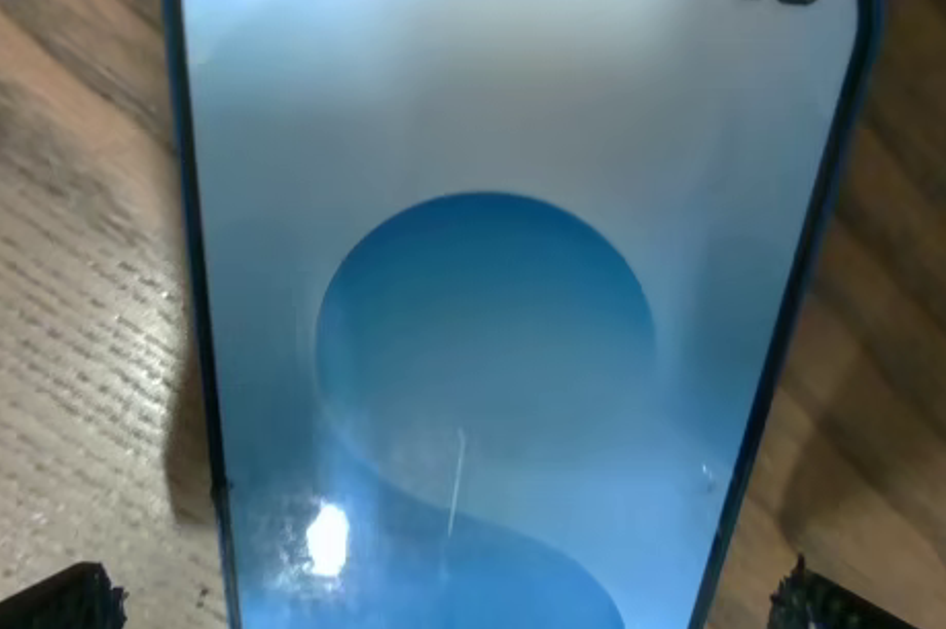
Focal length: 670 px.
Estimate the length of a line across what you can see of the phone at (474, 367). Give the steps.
Real span ≈ 8.0 cm
Opposite edges: (204, 367), (778, 367)
Span in the image = 778 - 204 = 574 px
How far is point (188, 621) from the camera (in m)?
0.120
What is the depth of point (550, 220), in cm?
8.2
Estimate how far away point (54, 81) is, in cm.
8.2
